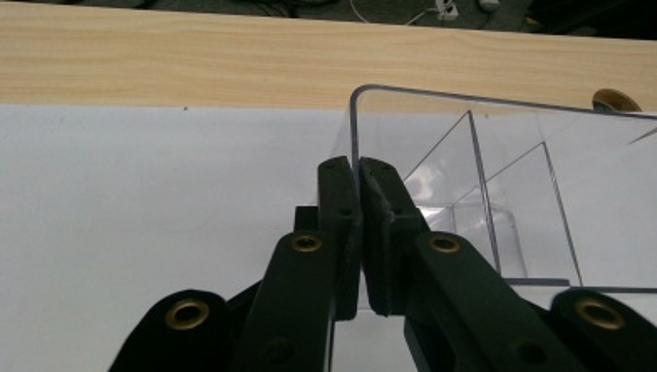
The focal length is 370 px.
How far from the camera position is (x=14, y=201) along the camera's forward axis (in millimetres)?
181

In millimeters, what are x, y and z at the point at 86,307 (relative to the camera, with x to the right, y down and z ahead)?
(-113, 57, 169)

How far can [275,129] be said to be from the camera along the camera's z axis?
0.224 m

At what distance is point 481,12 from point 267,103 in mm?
1272

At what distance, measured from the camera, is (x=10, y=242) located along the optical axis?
0.570ft

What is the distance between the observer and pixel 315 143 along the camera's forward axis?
0.739 ft

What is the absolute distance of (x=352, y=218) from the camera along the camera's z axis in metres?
0.083

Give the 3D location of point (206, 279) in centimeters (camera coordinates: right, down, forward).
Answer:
(-6.1, 4.7, 18.3)

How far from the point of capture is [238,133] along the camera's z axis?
0.219 m

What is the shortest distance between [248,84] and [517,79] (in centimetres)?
22.1

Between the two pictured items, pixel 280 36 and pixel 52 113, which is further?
pixel 280 36

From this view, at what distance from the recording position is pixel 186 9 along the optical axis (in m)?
1.133

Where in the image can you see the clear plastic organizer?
(512,193)

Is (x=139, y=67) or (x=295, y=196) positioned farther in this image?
(x=139, y=67)

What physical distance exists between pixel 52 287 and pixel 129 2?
1.229 metres

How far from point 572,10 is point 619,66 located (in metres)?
0.997

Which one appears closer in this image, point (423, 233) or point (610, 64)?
point (423, 233)

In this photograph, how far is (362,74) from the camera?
27.9cm
